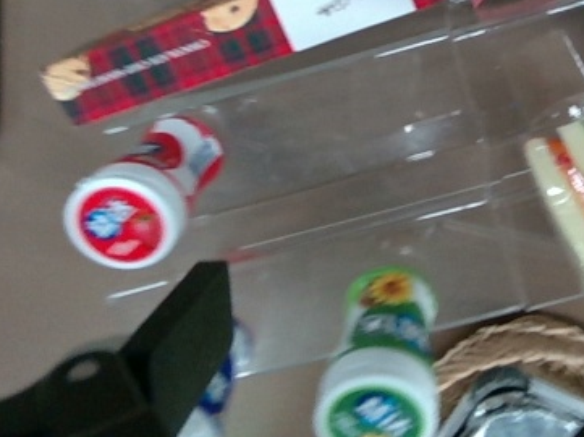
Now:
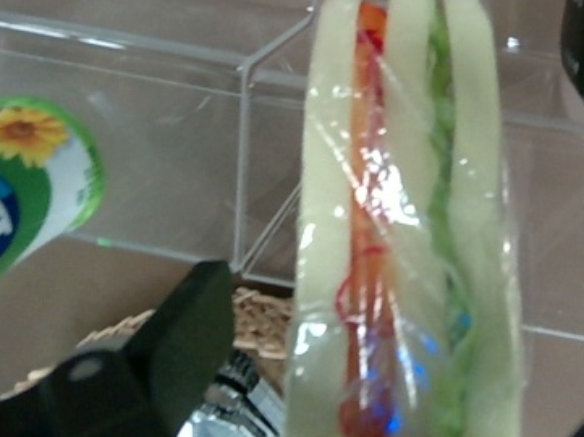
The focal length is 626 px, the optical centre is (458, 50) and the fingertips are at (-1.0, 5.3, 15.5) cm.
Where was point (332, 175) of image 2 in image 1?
out of view
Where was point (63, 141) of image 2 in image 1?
[411, 282]
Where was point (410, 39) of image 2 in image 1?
[583, 151]
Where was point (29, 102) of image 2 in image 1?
[380, 270]
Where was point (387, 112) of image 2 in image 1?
out of view
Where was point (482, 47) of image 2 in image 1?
out of view
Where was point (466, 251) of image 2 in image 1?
out of view
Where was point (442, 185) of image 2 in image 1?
out of view
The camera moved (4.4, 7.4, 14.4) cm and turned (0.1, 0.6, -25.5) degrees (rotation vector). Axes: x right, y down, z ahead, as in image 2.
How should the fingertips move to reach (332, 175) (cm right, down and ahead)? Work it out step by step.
Match in image 1: out of view, so can't triangulate
Depth ≈ 14.8 cm
Right of the camera = (x - centre x) × depth / focal length = (332 - 458) × 14.8 / 626 = -3.0 cm
Down from the camera = (y - centre y) × depth / focal length = (175 - 50) × 14.8 / 626 = 3.0 cm
From the fingertips = (right, down, depth) - fingertips = (-3.0, 3.0, 14.8) - (-1.0, 5.3, 15.5) = (-2.0, -2.3, -0.7) cm
Would the fingertips close on that exact spot? no
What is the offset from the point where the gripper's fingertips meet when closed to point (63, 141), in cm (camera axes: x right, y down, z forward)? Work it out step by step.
Match in image 1: (411, 282)
Lens distortion: small
Corrected for the turn = (411, 282) rotated by (-0.1, -0.6, 25.5) degrees = (309, 239)
Shift in x = 309 - 63 = 246 px
Pixels from centre = 309 - 458 = -149 px
Depth = (focal length × move right - pixels from centre × move ahead) / shift = (626 × 4.4 - (-149) × 14.4) / 246 = (2754.4 - (-2145.6)) / 246 = 4900 / 246 = 19.9 cm
Right of the camera = (x - centre x) × depth / focal length = (63 - 458) × 19.9 / 626 = -12.6 cm
Down from the camera = (y - centre y) × depth / focal length = (141 - 50) × 19.9 / 626 = 2.9 cm
From the fingertips = (right, down, depth) - fingertips = (-12.6, 2.9, 19.9) - (-1.0, 5.3, 15.5) = (-11.6, -2.4, 4.4) cm
Would the fingertips close on that exact spot? no
